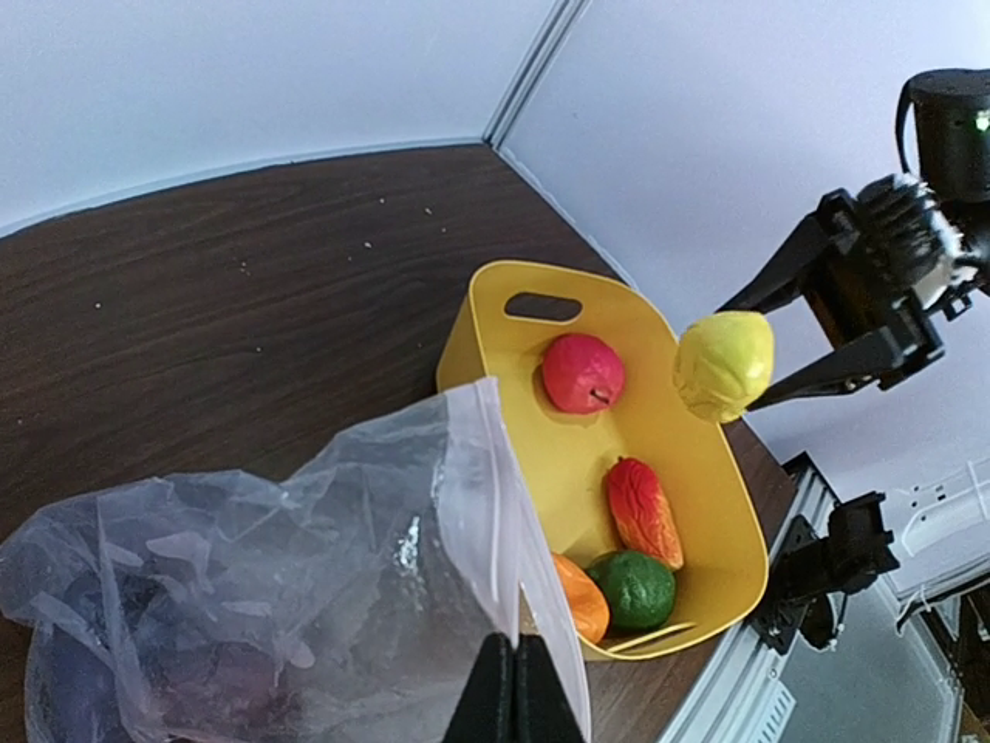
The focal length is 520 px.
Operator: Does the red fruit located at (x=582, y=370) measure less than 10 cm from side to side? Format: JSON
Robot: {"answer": true}
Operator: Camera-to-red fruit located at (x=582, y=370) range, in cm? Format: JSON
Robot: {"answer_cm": 47.3}
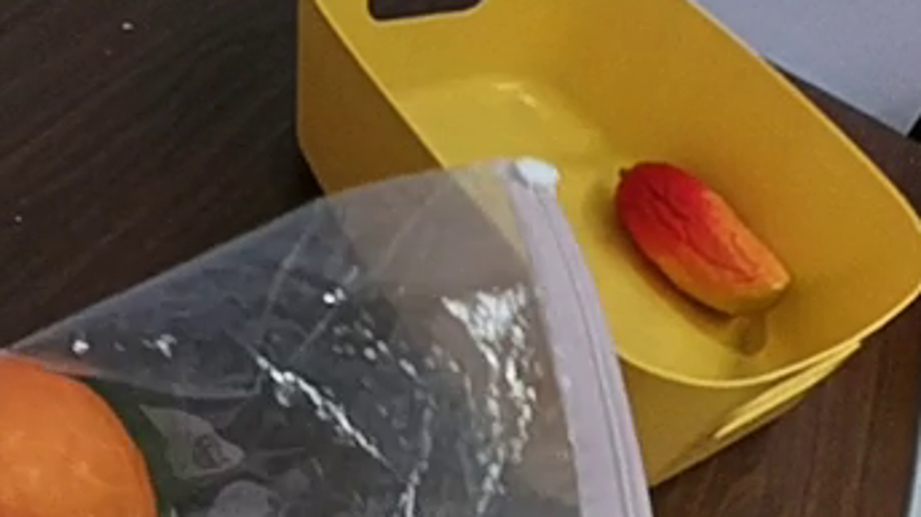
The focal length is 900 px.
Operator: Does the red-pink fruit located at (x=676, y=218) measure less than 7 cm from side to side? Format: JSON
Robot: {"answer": true}
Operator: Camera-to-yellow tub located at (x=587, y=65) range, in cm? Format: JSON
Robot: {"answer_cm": 54.2}
